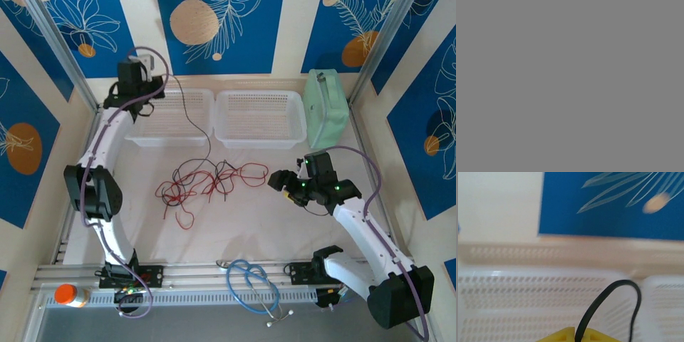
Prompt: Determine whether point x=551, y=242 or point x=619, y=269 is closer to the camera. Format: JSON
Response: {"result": "point x=551, y=242"}

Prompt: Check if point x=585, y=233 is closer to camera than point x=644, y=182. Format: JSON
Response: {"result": false}

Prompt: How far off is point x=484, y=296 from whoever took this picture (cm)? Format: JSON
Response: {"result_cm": 34.5}

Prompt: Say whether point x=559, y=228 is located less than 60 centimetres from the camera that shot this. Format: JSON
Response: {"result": true}

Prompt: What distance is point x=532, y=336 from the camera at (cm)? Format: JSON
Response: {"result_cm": 35.4}

